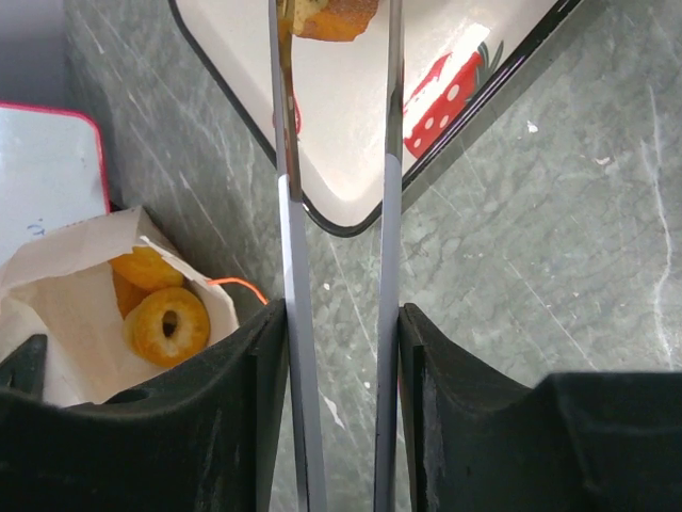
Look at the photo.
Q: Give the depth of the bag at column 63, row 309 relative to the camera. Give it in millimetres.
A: 502mm
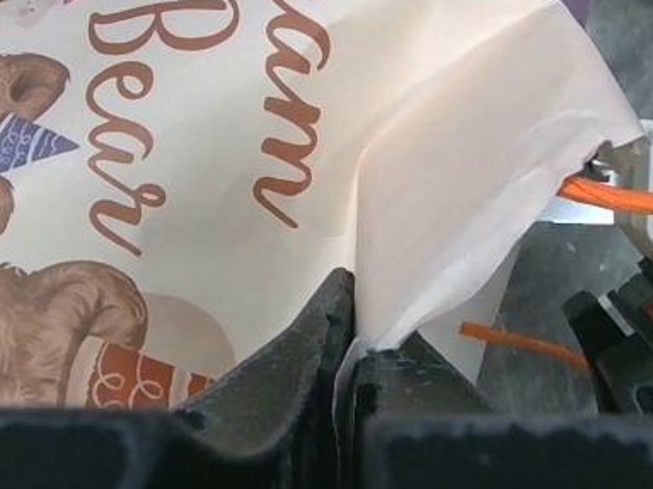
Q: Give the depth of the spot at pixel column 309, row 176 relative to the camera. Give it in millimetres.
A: 173mm
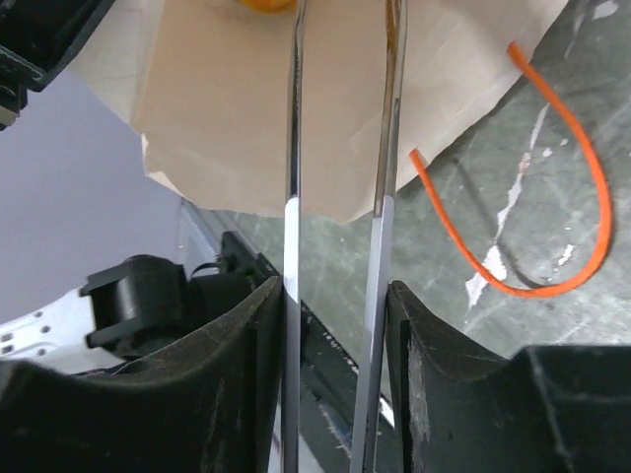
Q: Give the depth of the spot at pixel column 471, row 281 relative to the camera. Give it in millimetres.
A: 229mm
